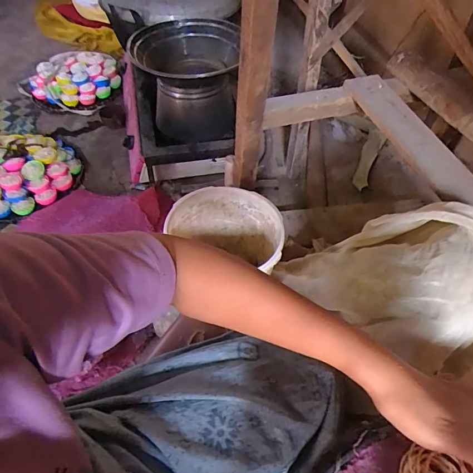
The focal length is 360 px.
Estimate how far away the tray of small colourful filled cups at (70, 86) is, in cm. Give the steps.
Edge pixels: (22, 80), (119, 90)
Real size ≈ 34.7 cm
Size in pixels = √((119 - 22)² + (90 - 80)²) = 98 px
Distance from the camera = focal length · real size / size in pixels = 360 · 34.7 / 98 = 127.5 cm
